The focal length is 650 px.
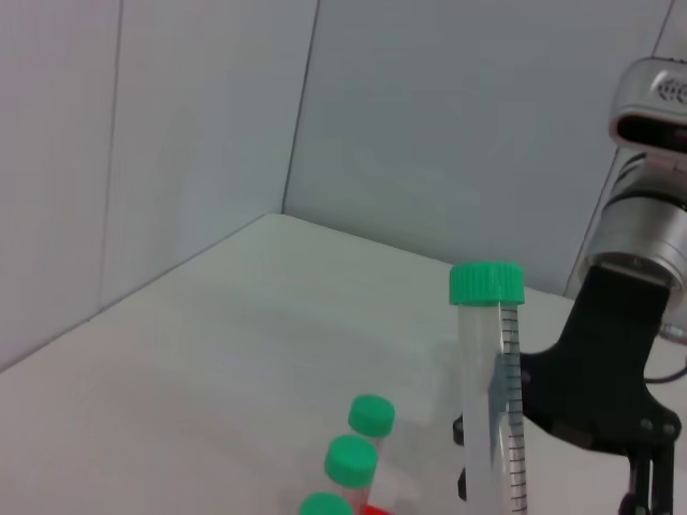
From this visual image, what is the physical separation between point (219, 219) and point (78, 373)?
270mm

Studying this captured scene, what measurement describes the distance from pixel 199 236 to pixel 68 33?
29.2cm

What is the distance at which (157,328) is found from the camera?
21.21 inches

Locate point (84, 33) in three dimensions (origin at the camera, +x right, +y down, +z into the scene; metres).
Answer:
(-0.157, -0.141, 0.411)

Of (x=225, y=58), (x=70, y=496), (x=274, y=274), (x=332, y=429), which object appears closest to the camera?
(x=70, y=496)

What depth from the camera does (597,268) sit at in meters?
0.388

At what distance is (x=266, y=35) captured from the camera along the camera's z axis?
2.151 ft

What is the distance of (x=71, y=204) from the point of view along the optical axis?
0.457m

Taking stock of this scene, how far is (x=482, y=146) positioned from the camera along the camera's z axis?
760 mm

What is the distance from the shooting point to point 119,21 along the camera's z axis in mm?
440

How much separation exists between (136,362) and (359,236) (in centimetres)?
41.3

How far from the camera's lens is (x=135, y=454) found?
15.98 inches

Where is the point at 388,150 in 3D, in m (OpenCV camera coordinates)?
(0.063, -0.134, 0.796)

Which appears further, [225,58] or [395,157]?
[395,157]

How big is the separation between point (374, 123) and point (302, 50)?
11.9 centimetres

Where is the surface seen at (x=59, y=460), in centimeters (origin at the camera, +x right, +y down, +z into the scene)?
(-16.2, 11.8, 38.8)

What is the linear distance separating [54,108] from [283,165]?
1.411 ft

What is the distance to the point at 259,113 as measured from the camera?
2.291 feet

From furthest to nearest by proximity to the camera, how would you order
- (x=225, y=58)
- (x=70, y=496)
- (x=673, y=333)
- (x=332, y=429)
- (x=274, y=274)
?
(x=673, y=333) → (x=274, y=274) → (x=225, y=58) → (x=332, y=429) → (x=70, y=496)

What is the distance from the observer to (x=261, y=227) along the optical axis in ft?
2.606

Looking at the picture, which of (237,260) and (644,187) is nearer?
(644,187)

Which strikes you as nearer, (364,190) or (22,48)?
(22,48)

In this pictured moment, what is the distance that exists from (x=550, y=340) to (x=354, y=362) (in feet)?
0.782
